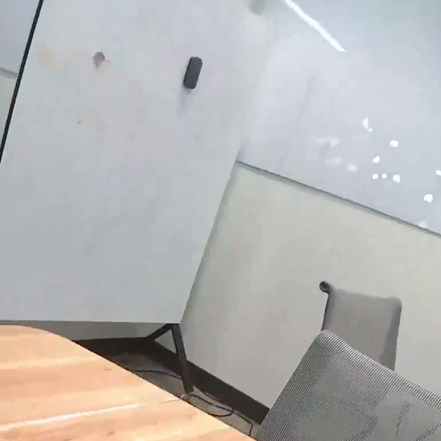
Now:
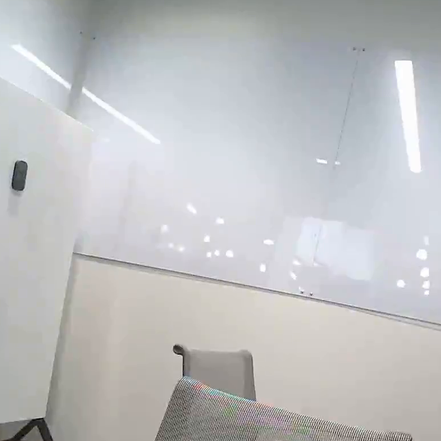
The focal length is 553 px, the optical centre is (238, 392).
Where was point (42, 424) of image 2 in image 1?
[176, 330]
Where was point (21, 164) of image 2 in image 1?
[196, 61]
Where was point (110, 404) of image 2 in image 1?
[245, 323]
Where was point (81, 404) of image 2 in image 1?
[219, 316]
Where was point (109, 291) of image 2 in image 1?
[264, 206]
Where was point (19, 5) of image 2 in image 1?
out of view
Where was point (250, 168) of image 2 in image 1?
out of view
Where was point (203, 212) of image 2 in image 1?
[379, 135]
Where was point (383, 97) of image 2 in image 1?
out of view
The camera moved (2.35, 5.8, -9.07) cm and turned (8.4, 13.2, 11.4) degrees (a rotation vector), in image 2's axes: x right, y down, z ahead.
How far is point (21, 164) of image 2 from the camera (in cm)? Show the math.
Match in image 1: (196, 61)
Lens distortion: too large to triangulate
Depth by eye ≈ 230.5 cm
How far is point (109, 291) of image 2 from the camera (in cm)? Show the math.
Match in image 1: (264, 206)
Lens distortion: small
Without the rotation = (264, 206) rotated by (-8.4, -13.2, -11.4) degrees = (108, 300)
Parallax in y = 300 − 291 = 9 px, too small to triangulate
Depth by eye ≈ 292.6 cm
